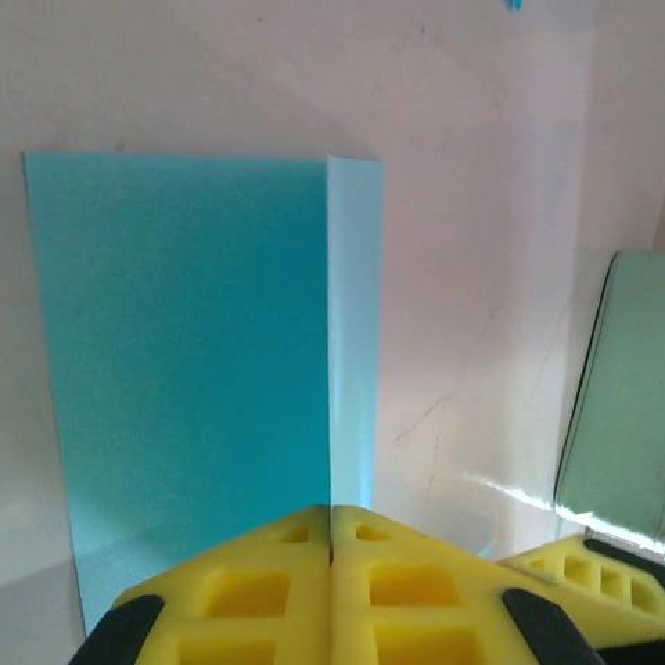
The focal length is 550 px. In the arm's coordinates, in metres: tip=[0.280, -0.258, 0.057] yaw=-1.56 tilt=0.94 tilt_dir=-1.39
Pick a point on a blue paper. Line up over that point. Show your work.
Blue paper: pixel (182, 270)
Going straight down, the gripper lands at: (181, 461)
Error right in the picture ≈ 0.004 m
Error up in the picture ≈ 0.041 m
Picture right, in the arm's axes = (cos(yaw), sin(yaw)) = (cos(-1.56), sin(-1.56)) = (0.011, -1.000)
Picture up, in the arm's axes = (-sin(yaw), cos(yaw)) = (1.000, 0.011)
Move = error right × picture right + error up × picture up = 0.004 × (0.011, -1.000) + 0.041 × (1.000, 0.011) = (0.041, -0.004) m
Goal = tip + move = (0.280, -0.258) + (0.041, -0.004) = (0.321, -0.262) m
Distance to move = √(0.041² + (-0.004)²) = 0.041 m
Already lined up (within 0.02 m)? 0.041 ≥ 0.02, so no
